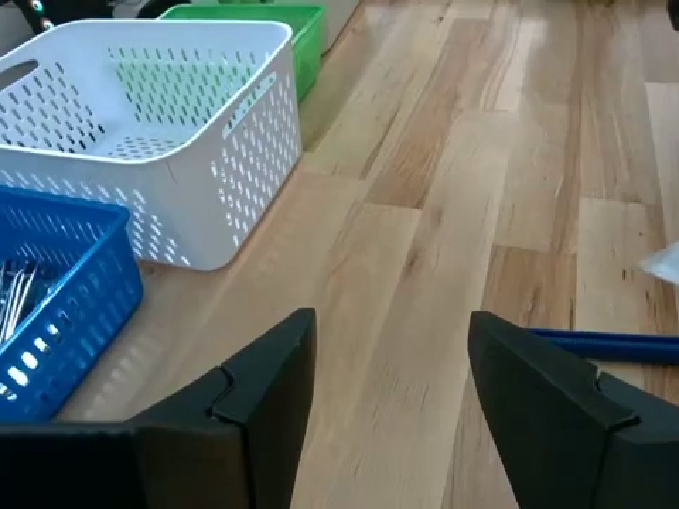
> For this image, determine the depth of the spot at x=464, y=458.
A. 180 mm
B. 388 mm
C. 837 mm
A
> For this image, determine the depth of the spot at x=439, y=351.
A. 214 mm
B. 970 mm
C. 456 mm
A
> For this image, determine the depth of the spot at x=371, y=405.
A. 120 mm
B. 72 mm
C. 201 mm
C
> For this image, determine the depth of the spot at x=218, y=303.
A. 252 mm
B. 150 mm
A
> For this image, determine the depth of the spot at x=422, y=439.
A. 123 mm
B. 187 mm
B
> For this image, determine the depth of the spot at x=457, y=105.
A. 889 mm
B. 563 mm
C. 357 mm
C
